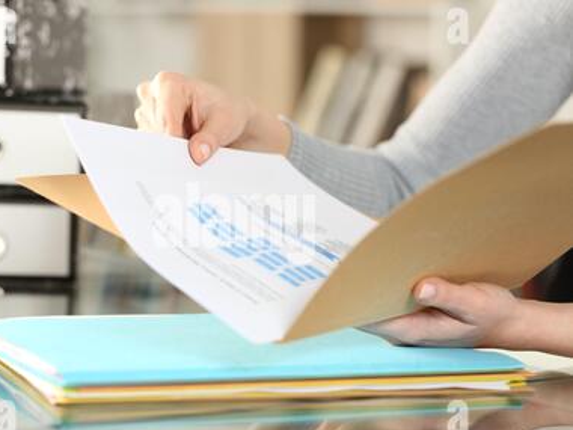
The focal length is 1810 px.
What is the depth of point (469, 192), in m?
1.064
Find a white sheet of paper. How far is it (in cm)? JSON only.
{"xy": [220, 222], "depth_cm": 117.8}
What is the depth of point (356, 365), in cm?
111.3
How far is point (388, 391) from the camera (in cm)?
110.6
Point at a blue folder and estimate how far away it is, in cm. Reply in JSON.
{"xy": [205, 350], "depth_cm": 113.4}
